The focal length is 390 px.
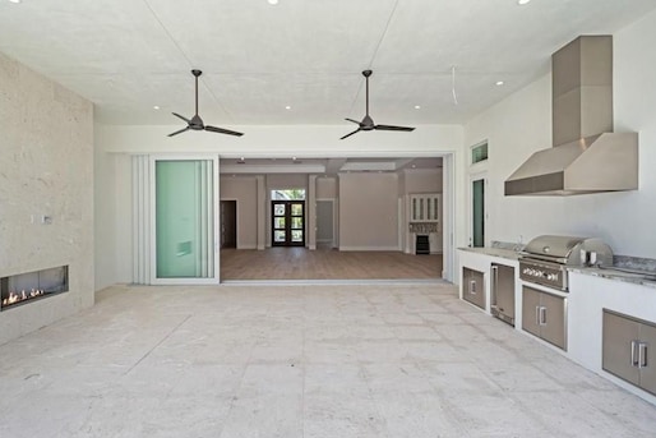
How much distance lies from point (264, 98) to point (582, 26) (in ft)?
13.0

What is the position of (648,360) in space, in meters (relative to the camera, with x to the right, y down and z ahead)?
(2.31, 1.02, 2.97)

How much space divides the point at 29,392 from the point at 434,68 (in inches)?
207

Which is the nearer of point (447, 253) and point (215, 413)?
point (215, 413)

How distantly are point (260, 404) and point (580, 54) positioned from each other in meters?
4.49

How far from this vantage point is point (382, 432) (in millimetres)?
2490

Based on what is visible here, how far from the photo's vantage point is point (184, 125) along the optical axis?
25.0 ft

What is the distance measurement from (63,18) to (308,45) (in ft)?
7.59

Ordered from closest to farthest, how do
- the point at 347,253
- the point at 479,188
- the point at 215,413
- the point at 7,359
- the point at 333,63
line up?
the point at 215,413, the point at 7,359, the point at 333,63, the point at 479,188, the point at 347,253

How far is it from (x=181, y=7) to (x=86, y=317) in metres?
4.26

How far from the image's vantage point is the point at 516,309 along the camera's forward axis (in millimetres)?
4752

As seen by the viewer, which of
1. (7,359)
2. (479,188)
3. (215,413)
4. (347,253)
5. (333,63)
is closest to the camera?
(215,413)

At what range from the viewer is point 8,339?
4162 millimetres

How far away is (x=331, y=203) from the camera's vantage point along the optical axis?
660 inches

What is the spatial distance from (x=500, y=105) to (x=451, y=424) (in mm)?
5311

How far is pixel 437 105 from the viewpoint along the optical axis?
653 cm

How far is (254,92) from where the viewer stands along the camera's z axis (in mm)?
5651

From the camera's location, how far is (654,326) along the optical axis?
116 inches

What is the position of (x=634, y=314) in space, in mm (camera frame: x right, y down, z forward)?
(2314, 724, 3110)

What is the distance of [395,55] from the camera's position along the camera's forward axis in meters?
4.51

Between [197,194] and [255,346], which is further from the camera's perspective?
[197,194]

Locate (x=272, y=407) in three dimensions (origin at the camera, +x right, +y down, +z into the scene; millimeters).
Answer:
(-399, 1339, 2762)
